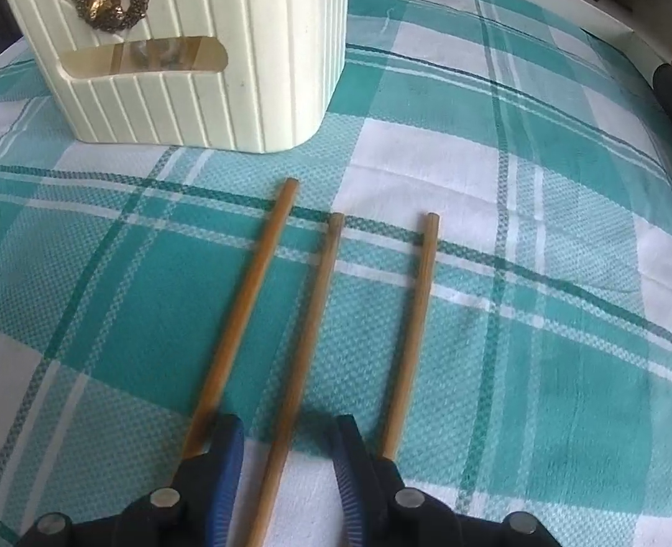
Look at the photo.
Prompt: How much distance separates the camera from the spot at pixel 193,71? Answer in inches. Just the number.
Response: 5.7

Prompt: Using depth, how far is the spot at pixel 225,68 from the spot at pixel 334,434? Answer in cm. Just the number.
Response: 14.8

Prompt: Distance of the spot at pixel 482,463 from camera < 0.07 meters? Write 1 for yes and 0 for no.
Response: 0

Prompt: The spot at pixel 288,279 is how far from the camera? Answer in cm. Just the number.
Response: 14.9

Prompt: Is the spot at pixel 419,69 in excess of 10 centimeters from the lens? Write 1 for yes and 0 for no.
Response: 1

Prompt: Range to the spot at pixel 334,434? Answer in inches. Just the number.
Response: 4.4

